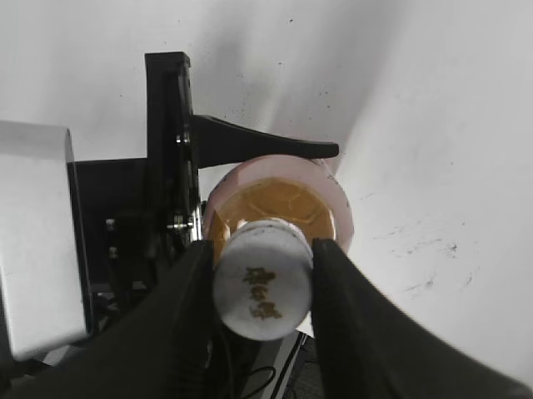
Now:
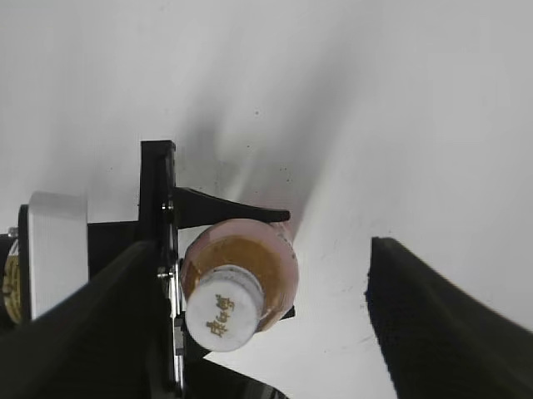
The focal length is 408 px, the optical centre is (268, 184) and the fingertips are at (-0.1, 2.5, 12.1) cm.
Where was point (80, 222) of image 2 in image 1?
[57, 163]
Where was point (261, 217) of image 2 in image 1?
[303, 152]
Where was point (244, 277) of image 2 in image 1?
[287, 236]
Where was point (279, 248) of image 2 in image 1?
[330, 193]
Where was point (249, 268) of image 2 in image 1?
[292, 223]
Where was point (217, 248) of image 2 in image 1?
[250, 194]
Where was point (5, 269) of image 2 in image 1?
out of view
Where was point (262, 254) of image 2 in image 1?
[308, 205]
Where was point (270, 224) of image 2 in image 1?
[314, 162]
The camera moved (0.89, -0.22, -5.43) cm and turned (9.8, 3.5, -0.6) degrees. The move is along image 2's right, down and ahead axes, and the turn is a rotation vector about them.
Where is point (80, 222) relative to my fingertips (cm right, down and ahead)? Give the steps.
Same point in image 1: (57, 163)
Lens distortion: small
With the camera's turn undone = (57, 163) rotated by (-9.8, -3.5, 0.6) degrees = (23, 231)
Disparity in x = 23 - 80 = -57 px
Pixels from centre = 23 - 268 = -245 px
Depth = (focal length · move right - pixels from centre · move ahead) / disparity = (408 · 0.89 - (-245) · (-5.43)) / (-57) = (363.12 - 1330.35) / (-57) = -967.23 / (-57) = 17.0 cm
Right of the camera = (x - centre x) · depth / focal length = (80 - 268) · 17.0 / 408 = -7.8 cm
Down from the camera = (y - centre y) · depth / focal length = (222 - 184) · 17.0 / 408 = 1.6 cm
Offset = (right, down, depth) - fingertips = (-7.8, 1.6, 17.0) - (-0.1, 2.5, 12.1) = (-7.7, -0.9, 4.9) cm
Between the fingers? no
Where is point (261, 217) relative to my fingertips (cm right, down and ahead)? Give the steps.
Same point in image 1: (303, 152)
Lens distortion: small
With the camera's turn undone = (303, 152) rotated by (-9.8, -3.5, 0.6) degrees = (278, 222)
Disparity in x = 278 - 261 = 17 px
Pixels from centre = 278 - 268 = 10 px
Depth = (focal length · move right - pixels from centre · move ahead) / disparity = (408 · 0.89 - 10 · (-5.43)) / 17 = (363.12 - (-54.3)) / 17 = 417.42 / 17 = 24.6 cm
Right of the camera = (x - centre x) · depth / focal length = (261 - 268) · 24.6 / 408 = -0.4 cm
Down from the camera = (y - centre y) · depth / focal length = (217 - 184) · 24.6 / 408 = 2.0 cm
Offset = (right, down, depth) - fingertips = (-0.4, 2.0, 24.6) - (-0.1, 2.5, 12.1) = (-0.3, -0.5, 12.5) cm
Between the fingers? no
